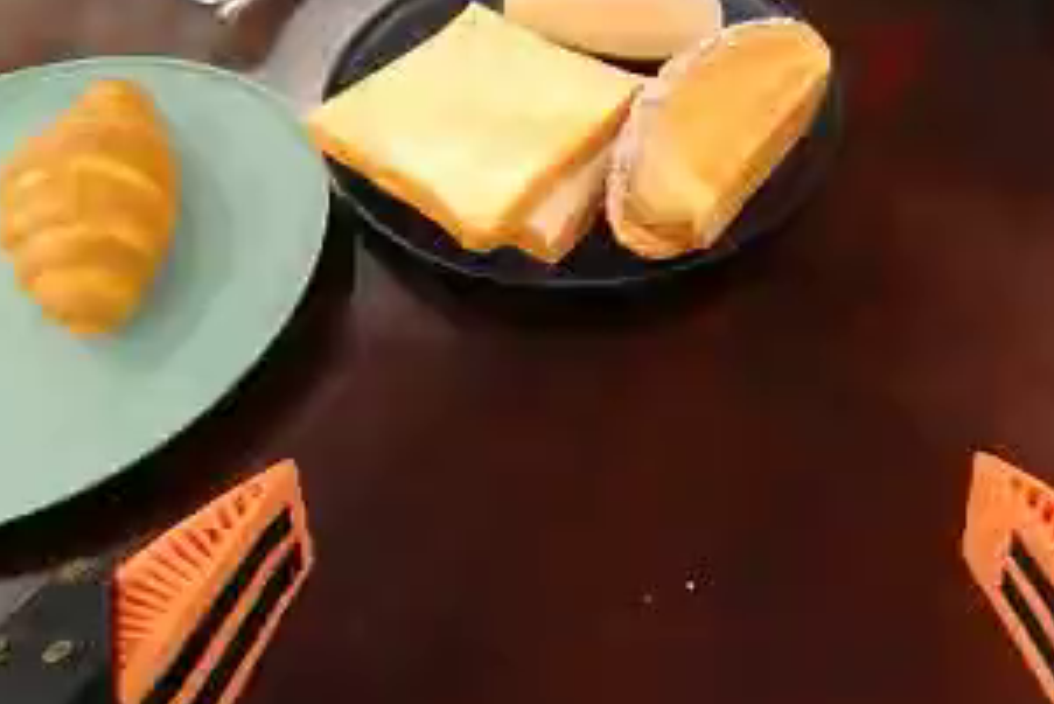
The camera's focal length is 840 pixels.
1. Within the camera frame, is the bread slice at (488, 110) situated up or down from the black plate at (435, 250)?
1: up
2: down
1
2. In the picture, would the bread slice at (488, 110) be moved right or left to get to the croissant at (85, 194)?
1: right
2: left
2
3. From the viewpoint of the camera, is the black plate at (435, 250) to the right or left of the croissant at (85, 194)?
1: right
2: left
1
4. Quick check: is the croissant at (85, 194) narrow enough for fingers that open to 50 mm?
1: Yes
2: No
2
